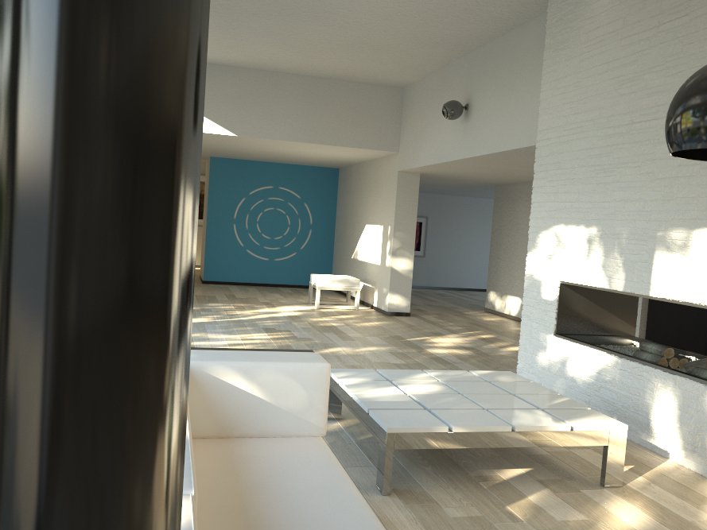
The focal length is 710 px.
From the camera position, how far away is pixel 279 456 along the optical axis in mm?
2398

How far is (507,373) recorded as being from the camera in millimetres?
4486

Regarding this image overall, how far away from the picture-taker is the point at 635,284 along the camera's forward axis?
14.0ft

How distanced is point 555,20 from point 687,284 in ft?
8.23

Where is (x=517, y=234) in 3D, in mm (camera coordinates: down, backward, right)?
(-434, -10096, 2351)

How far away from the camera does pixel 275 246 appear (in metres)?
12.5

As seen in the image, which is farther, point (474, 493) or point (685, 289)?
point (685, 289)

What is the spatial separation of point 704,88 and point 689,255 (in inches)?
107

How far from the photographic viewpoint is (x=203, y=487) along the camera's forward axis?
81.8 inches

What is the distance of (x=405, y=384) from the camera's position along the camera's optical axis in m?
3.96

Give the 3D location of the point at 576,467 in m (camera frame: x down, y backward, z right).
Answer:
(1.05, -3.65, 1.16)

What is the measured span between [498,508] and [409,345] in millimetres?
4186

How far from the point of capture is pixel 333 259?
12.8 metres

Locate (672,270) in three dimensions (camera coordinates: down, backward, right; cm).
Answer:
(3, -396, 180)

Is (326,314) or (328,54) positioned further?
(326,314)

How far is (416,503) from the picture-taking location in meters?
3.02

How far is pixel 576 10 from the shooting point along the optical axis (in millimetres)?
5079

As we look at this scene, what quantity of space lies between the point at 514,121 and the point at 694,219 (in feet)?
8.83

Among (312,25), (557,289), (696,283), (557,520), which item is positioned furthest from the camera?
(312,25)

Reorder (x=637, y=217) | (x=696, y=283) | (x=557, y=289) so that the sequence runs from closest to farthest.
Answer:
1. (x=696, y=283)
2. (x=637, y=217)
3. (x=557, y=289)

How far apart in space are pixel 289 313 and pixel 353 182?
3379 millimetres

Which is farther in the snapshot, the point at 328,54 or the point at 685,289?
the point at 328,54

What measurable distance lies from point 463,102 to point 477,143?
65cm
